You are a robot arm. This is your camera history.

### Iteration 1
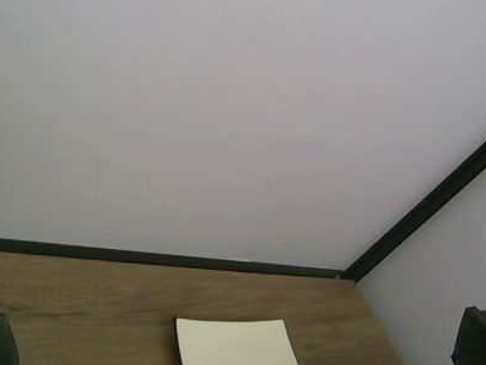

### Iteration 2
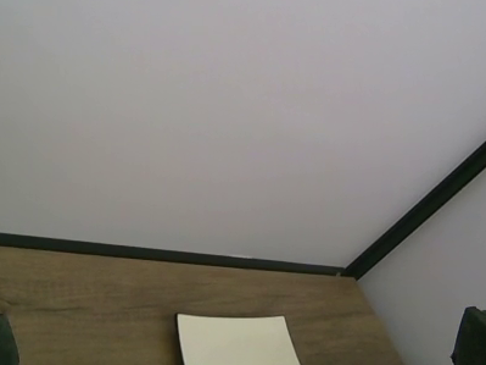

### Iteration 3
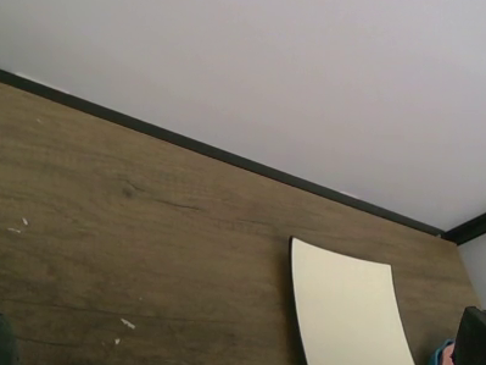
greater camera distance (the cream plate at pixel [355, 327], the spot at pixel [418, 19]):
The cream plate at pixel [355, 327]
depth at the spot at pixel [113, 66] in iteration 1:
0.515 metres
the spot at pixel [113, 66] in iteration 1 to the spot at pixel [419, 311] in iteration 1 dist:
0.790 metres
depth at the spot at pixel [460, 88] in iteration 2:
0.771 metres
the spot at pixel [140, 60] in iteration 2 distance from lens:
0.524 metres
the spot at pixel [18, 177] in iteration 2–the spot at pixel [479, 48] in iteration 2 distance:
0.677 metres
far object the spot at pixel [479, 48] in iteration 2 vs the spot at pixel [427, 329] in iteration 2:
The spot at pixel [427, 329] in iteration 2
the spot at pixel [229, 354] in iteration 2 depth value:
0.681 metres
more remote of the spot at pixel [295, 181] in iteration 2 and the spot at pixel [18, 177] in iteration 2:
The spot at pixel [295, 181] in iteration 2
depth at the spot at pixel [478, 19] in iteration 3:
0.548 metres
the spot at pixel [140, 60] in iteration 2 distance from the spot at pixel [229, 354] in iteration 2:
0.420 metres
